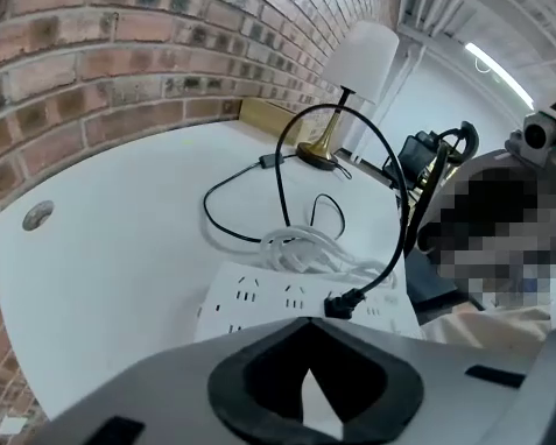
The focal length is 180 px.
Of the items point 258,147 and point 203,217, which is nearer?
point 203,217

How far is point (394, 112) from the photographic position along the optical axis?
244.4 centimetres

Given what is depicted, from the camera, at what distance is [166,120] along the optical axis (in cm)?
36.2

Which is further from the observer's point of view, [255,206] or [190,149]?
[190,149]

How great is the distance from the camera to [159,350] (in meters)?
0.11

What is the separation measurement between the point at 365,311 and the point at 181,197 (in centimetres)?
27.3

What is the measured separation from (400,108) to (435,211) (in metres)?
3.64

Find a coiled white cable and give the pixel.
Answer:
(298, 246)

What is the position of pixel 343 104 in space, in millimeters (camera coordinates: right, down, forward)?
(156, -306, 384)

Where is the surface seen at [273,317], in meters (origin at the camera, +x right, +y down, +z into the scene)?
(-0.005, 0.075, 0.128)

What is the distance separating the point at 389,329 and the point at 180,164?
0.39 meters

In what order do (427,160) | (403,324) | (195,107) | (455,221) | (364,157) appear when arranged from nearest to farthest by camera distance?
(455,221) → (403,324) → (195,107) → (427,160) → (364,157)

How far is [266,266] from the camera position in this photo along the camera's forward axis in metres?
0.17

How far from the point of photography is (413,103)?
7.247 ft

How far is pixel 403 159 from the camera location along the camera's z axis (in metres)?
2.19

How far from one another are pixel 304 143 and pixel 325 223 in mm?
304

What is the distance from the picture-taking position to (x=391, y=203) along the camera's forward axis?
465 mm

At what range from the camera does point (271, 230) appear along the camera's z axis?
0.799 feet
